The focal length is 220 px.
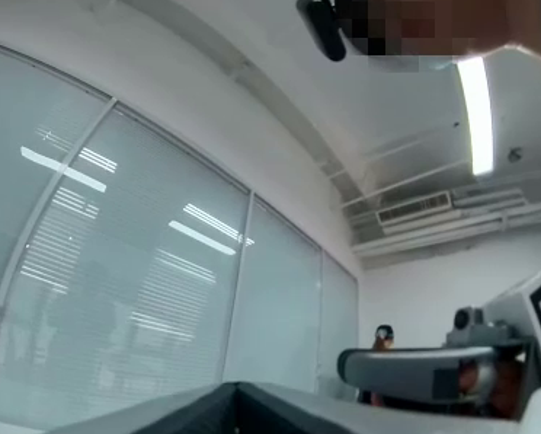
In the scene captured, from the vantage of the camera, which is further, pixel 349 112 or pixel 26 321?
pixel 349 112

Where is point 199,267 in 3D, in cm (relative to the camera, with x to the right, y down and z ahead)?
(-41.8, 29.1, 123.9)

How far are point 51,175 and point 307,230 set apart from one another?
220.3cm

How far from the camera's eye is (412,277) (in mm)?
3120

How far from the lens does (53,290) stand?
0.595m

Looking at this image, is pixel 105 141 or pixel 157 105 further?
pixel 157 105

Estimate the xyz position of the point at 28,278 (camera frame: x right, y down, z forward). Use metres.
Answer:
(-0.958, 0.182, 0.530)

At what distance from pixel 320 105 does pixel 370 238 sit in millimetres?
2210

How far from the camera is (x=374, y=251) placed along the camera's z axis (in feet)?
10.788

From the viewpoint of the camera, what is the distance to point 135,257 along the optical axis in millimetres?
959

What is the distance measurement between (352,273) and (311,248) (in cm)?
118.3

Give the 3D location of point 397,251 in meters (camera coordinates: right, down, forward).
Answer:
(2.104, 0.468, 3.491)

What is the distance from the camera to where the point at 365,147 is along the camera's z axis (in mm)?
2811

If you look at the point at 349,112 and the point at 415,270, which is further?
the point at 415,270

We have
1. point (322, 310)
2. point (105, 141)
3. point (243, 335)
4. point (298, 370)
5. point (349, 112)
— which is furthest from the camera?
point (349, 112)

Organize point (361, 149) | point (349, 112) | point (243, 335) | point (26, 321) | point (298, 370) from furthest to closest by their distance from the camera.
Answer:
point (361, 149), point (349, 112), point (298, 370), point (243, 335), point (26, 321)

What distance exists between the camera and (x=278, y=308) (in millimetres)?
1667

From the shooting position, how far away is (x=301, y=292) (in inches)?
78.36

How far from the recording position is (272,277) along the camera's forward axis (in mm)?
1730

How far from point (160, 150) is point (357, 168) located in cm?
253.9

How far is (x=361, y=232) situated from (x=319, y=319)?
214.7 centimetres

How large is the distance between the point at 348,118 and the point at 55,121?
2.656m

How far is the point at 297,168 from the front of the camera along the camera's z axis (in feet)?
8.863
